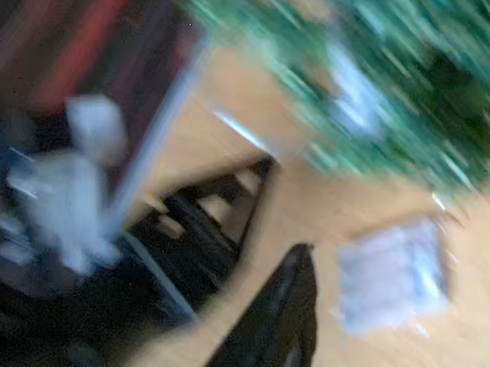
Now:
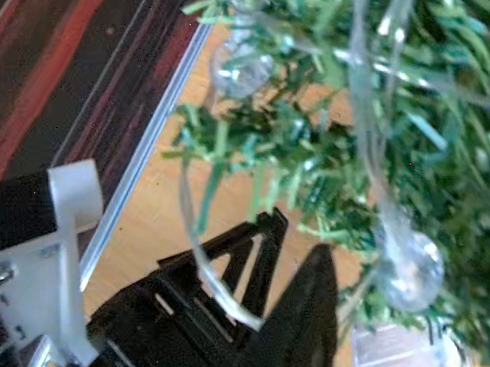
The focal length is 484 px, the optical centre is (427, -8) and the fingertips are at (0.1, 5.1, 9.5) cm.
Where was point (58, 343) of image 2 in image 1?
[85, 242]
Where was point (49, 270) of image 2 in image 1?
[77, 189]
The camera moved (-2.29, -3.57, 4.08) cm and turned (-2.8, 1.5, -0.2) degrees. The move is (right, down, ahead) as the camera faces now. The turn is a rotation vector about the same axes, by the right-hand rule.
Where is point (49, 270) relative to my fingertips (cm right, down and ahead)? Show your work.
Same point in image 1: (77, 189)
Lens distortion: small
Without the rotation = (77, 189) rotated by (2.8, -1.5, 0.2) degrees = (63, 164)
Shift in y = 164 - 270 = -106 px
Pixels from centre = 164 - (-8) = 172 px
Depth = (focal length · move down - pixels from centre · move ahead) / shift = (484 · (-3.57) - 172 · 4.08) / (-106) = (-1727.88 - 701.76) / (-106) = -2429.64 / (-106) = 22.9 cm
Right of the camera ≈ -18.0 cm
Down from the camera ≈ 12.4 cm
Offset = (right, down, depth) - fingertips = (-18.0, 12.4, 22.9) - (0.1, 5.1, 9.5) = (-18.1, 7.3, 13.4) cm
Between the fingers? no
